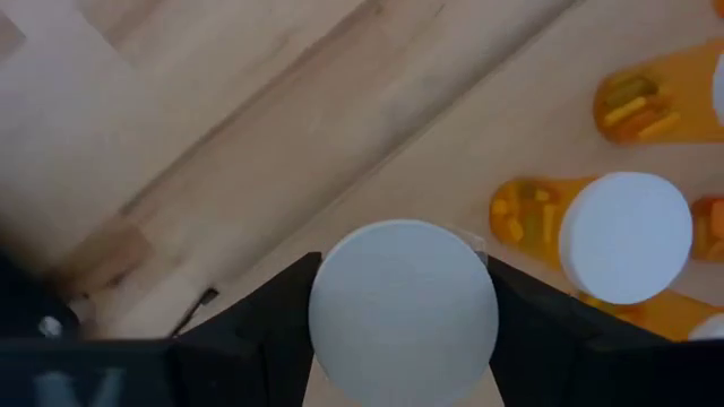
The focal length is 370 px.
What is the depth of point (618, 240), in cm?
12.4
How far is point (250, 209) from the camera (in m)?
0.218
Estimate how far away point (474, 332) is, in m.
0.082
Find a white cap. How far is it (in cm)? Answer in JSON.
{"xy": [625, 242], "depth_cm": 12.5}
